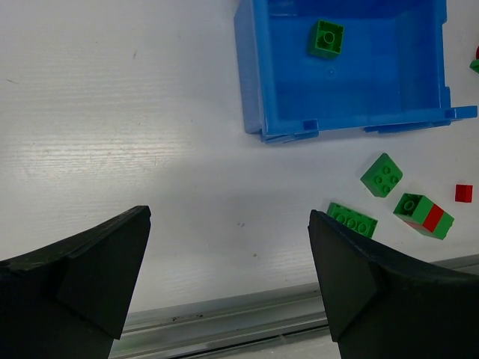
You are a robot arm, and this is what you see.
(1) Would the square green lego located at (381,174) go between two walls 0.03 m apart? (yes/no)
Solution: No
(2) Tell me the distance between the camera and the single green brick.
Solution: 0.328 m
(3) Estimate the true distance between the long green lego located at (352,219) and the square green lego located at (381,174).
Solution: 0.064 m
